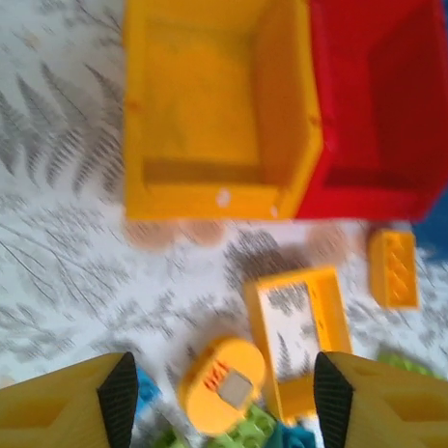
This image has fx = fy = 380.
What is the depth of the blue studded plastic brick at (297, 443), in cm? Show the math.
Physical size ~ 3.5 cm
Edge pixels: (267, 443), (315, 443)
Apparent size = 315 - 267 = 48 px
Distance from the camera = focal length * physical size / apparent size = 380 * 3.5 / 48 = 27.7 cm
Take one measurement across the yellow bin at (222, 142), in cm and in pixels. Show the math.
Physical size ~ 12.3 cm
Edge pixels: (125, 109), (319, 109)
Apparent size = 319 - 125 = 194 px
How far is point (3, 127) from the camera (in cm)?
25.8
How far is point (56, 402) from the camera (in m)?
0.07
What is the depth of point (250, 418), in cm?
26.4
